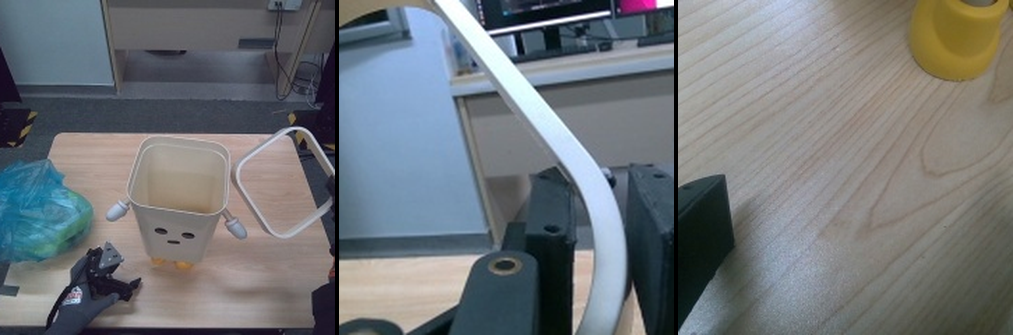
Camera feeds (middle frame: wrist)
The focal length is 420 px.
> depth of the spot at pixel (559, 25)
179.2 cm.
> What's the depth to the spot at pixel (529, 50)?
229.2 cm.
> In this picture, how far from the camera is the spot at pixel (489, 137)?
166.9 cm.
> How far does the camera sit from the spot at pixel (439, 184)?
179.1 cm.
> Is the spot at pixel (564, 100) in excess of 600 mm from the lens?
Yep.
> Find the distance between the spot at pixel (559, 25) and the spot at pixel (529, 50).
51.2 cm.
